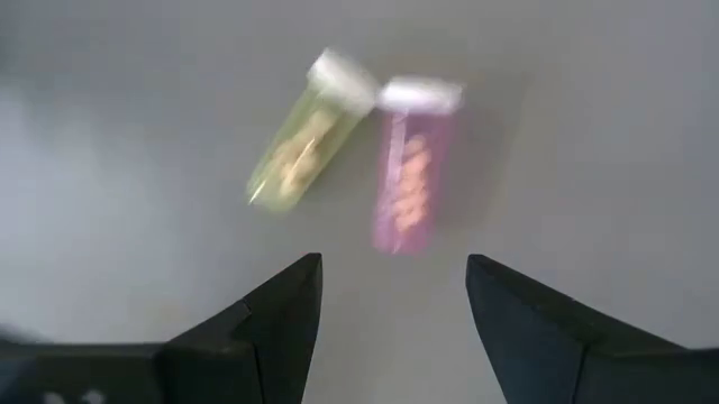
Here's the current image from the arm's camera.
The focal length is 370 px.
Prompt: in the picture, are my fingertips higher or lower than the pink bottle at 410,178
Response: Lower

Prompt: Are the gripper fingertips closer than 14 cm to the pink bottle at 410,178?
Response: Yes

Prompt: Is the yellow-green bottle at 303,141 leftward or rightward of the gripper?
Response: Left

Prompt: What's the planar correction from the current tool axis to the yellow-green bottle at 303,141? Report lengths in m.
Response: 0.035 m left; 0.028 m up

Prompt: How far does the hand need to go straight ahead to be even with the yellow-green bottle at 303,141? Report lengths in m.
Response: 0.057 m

